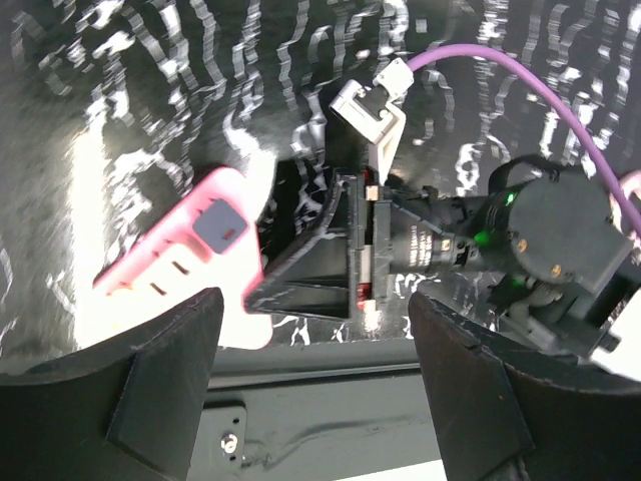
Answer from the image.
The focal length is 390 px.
After the socket near (175,265) and the plug near (383,122) trade places, the socket near (175,265) ends up on which side of where it started in the image, right or left?
Answer:
right
If an outpainting tool extended the scene outward past the socket near (175,265), away from the plug near (383,122), which border would grow, right or left?
Answer:
left
